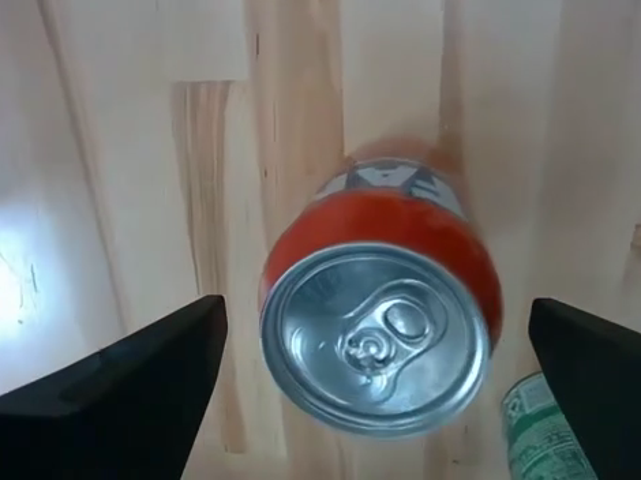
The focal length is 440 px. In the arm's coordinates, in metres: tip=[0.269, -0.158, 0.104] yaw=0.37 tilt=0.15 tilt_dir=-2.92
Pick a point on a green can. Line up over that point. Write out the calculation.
Green can: at (546, 454)
Where the gripper would land: (380, 315)
Offset right in the picture ~ 0.069 m
Offset up in the picture ~ -0.095 m
Picture right, in the arm's axes = (cos(yaw), sin(yaw)) = (cos(0.37), sin(0.37)) = (0.932, 0.362)
Picture up, in the arm's axes = (-sin(yaw), cos(yaw)) = (-0.362, 0.932)
Move = offset right * picture right + offset up * picture up = 0.069 * (0.932, 0.362) + (-0.095) * (-0.362, 0.932) = (0.099, -0.064) m
New position = tip + move = (0.269, -0.158) + (0.099, -0.064) = (0.368, -0.222) m
Distance to move = sqrt(0.099**2 + (-0.064)**2) = 0.118 m
Lined up already (within 0.02 m)? 0.118 >= 0.02, so no
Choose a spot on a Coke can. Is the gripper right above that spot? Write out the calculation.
Coke can: at (382, 315)
Where the gripper would land: (380, 315)
Offset right in the picture ~ 0.001 m
Offset up in the picture ~ 0.005 m
Picture right, in the arm's axes = (cos(yaw), sin(yaw)) = (cos(0.37), sin(0.37)) = (0.932, 0.362)
Picture up, in the arm's axes = (-sin(yaw), cos(yaw)) = (-0.362, 0.932)
Move = offset right * picture right + offset up * picture up = 0.001 * (0.932, 0.362) + 0.005 * (-0.362, 0.932) = (-0.001, 0.005) m
New position = tip + move = (0.269, -0.158) + (-0.001, 0.005) = (0.268, -0.153) m
Distance to move = sqrt((-0.001)**2 + 0.005**2) = 0.005 m
Lined up (within 0.02 m)? 0.005 < 0.02, so yes
